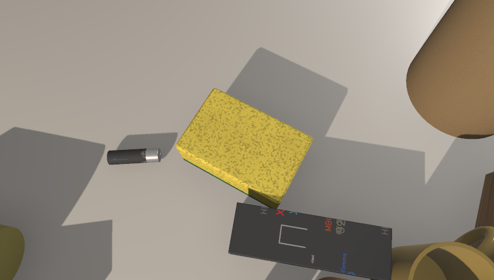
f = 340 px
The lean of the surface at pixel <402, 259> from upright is 0 degrees.
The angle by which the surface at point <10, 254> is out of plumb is 0 degrees.
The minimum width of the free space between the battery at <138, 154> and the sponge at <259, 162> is 21 mm.
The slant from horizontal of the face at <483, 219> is 90 degrees.
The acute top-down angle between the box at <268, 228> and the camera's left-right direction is 9 degrees.
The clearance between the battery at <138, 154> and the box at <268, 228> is 91 mm.
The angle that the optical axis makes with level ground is 70 degrees.
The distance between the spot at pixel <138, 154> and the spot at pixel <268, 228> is 147 mm.
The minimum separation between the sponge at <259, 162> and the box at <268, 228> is 6 mm.
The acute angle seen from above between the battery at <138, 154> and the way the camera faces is 86 degrees.
